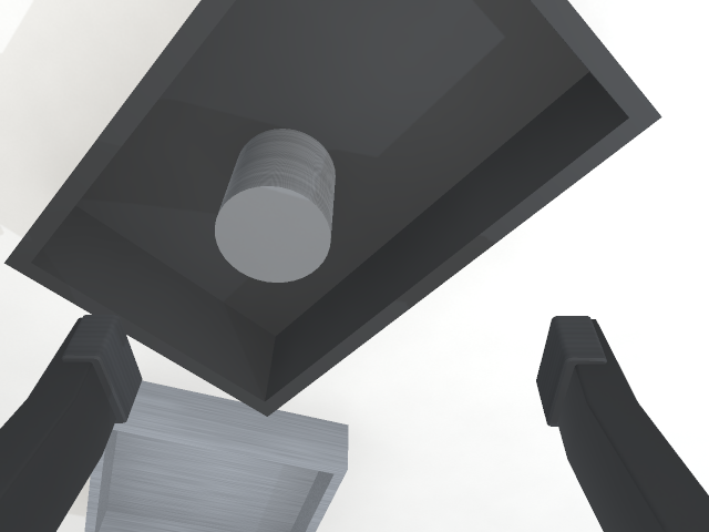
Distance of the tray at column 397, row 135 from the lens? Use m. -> 0.179 m
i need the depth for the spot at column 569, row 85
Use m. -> 0.169 m
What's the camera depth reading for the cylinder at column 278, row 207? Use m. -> 0.154 m
